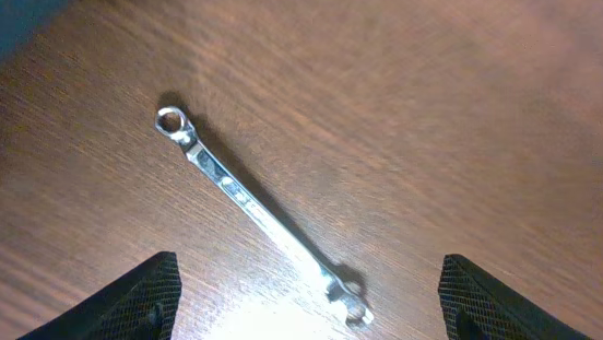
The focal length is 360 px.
the silver wrench at [173, 125] observed depth (millimetres) = 191
the silver wrench at [173, 125] left/right of gripper = left
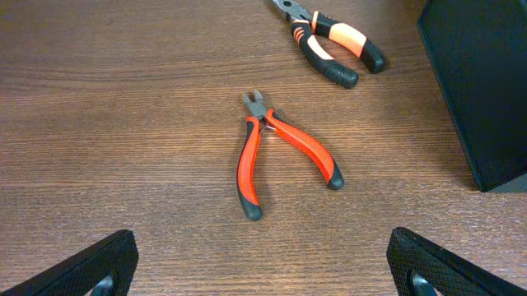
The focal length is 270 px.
the red pliers at [299, 139] observed depth (millimetres) = 202
the red pliers at [299, 139] left/right of gripper = right
